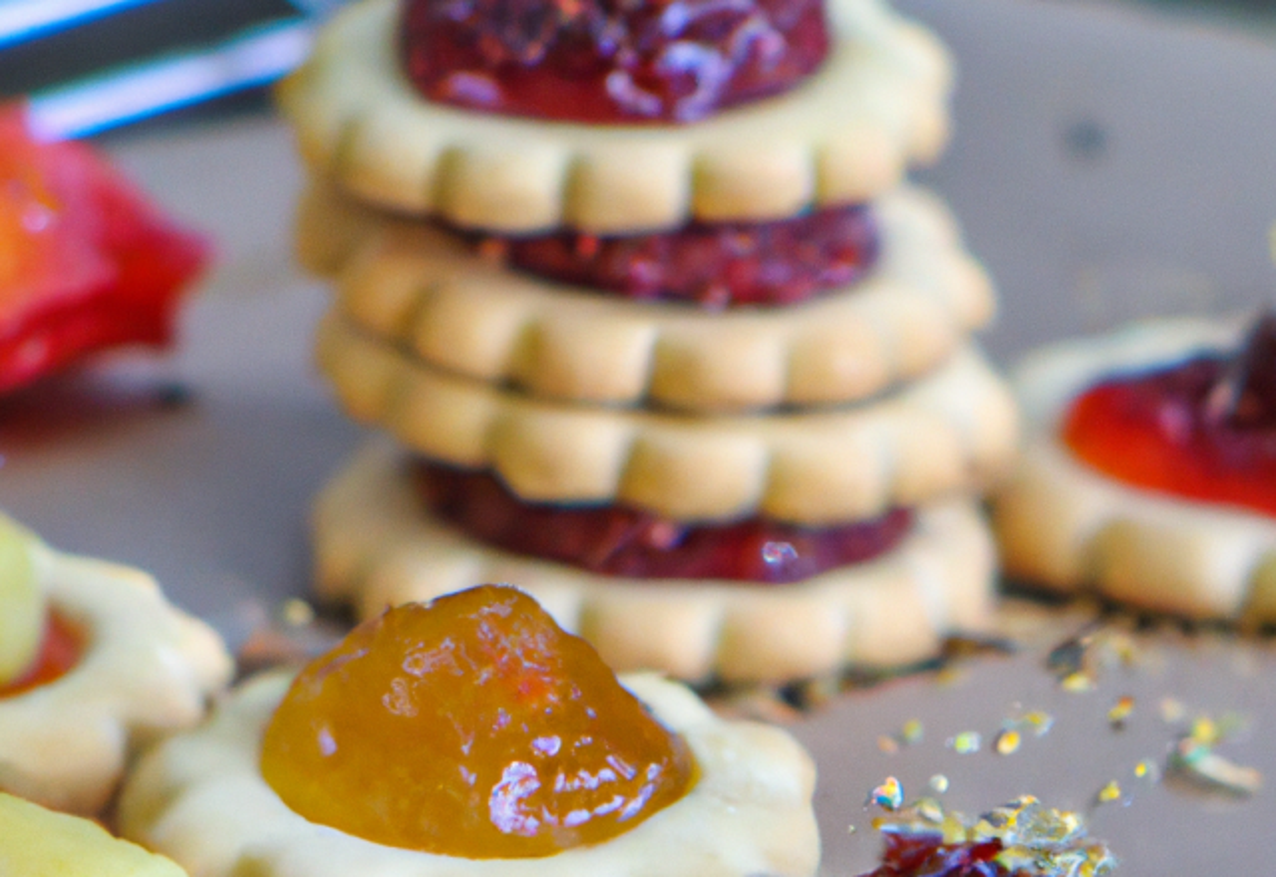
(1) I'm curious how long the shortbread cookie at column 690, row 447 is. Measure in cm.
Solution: 5.3
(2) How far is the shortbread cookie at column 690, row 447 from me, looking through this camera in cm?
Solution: 18.6
